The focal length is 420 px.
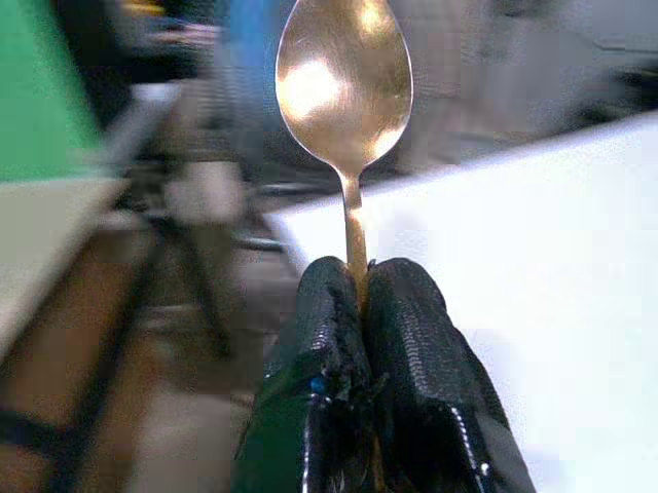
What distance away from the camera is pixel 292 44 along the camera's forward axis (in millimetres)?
119

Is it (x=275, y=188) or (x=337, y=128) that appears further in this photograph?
(x=275, y=188)

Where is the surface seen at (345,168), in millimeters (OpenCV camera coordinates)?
(5, -21, 119)

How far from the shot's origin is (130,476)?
0.765 metres

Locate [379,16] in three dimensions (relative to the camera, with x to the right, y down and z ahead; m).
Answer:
(0.015, -0.065, 0.119)

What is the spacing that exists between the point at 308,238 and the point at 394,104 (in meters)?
0.202

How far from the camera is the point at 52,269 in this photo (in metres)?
0.324

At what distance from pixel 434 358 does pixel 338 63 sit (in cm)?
9.2

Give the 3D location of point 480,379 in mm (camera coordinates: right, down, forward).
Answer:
(23, 20, 61)

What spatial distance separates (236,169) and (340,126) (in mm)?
737

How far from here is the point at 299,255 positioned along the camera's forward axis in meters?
0.306

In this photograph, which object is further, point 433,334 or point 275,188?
point 275,188

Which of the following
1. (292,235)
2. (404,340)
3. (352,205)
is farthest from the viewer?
(292,235)

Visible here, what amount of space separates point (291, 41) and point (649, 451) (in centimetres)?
23.1

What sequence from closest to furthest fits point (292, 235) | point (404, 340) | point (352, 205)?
point (404, 340)
point (352, 205)
point (292, 235)

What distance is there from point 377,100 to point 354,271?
5.4 centimetres

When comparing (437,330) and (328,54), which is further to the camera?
(328,54)

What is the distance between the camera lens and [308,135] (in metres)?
0.119

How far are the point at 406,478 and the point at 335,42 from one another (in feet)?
0.363

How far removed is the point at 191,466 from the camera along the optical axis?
813 millimetres

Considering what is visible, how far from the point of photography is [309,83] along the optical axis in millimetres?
119

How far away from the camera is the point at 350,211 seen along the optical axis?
0.383 ft

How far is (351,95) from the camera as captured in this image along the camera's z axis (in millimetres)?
120
